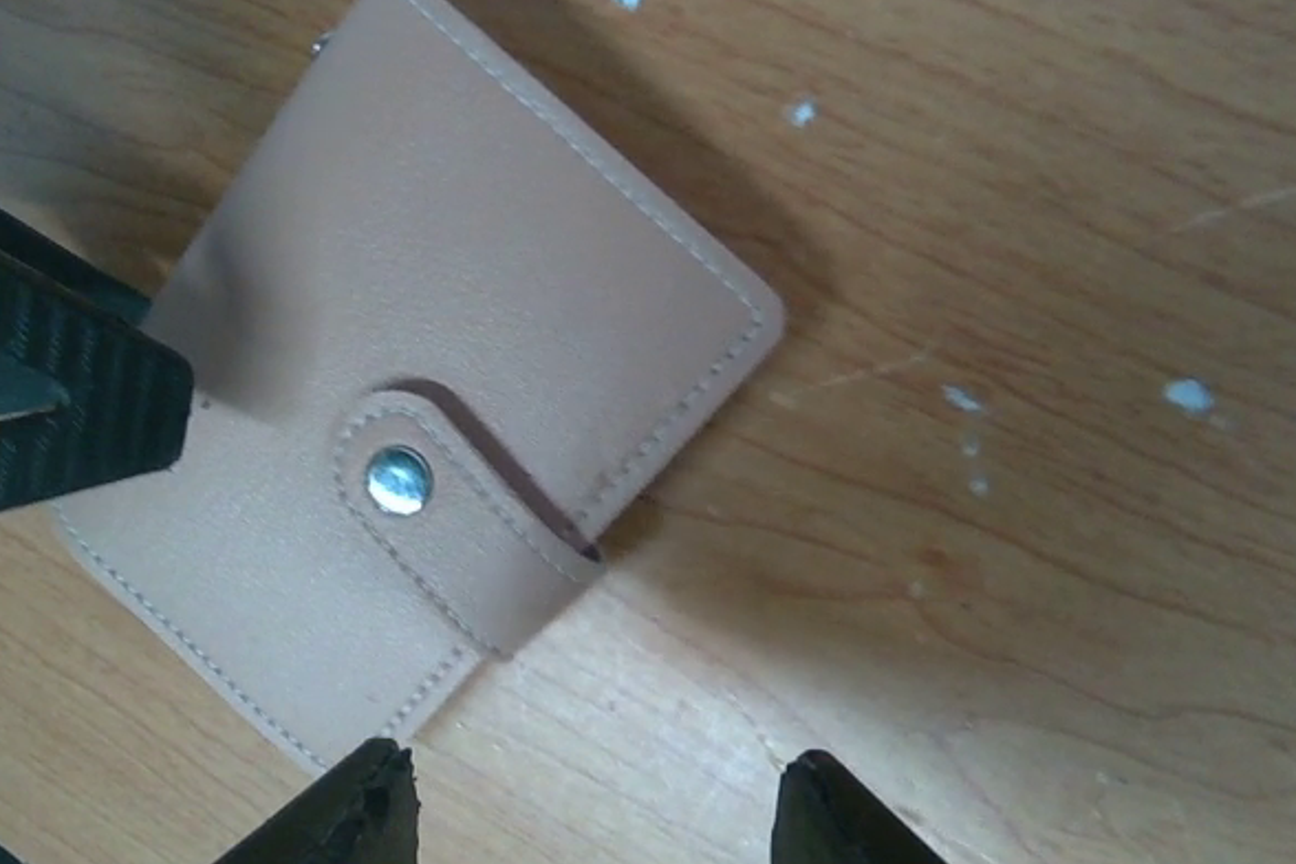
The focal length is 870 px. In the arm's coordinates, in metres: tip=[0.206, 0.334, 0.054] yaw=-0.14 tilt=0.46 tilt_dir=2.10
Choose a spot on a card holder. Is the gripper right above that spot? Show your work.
Card holder: at (448, 320)
Where the gripper would land: (686, 660)
Error right in the image ≈ -0.029 m
Error up in the image ≈ 0.053 m
Image right, in the arm's axes = (cos(yaw), sin(yaw)) = (cos(-0.14), sin(-0.14)) = (0.990, -0.140)
Image up, in the arm's axes = (-sin(yaw), cos(yaw)) = (0.140, 0.990)
Move = error right * image right + error up * image up = -0.029 * (0.990, -0.140) + 0.053 * (0.140, 0.990) = (-0.021, 0.057) m
Target = tip + move = (0.206, 0.334) + (-0.021, 0.057) = (0.185, 0.391) m
Distance to move = sqrt((-0.021)^2 + 0.057^2) = 0.061 m
Lined up (within 0.02 m)? 0.061 >= 0.02, so no
